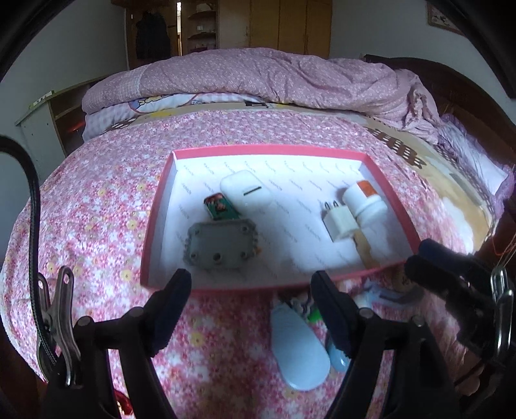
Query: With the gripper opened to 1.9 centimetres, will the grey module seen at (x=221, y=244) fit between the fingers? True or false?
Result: False
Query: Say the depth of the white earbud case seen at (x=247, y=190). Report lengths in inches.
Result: Approximately 7.9 inches
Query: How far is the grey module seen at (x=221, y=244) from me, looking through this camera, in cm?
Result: Approximately 17.1 centimetres
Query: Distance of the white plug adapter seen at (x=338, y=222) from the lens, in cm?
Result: Approximately 18.1 centimetres
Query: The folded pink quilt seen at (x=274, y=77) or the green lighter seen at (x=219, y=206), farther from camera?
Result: The folded pink quilt
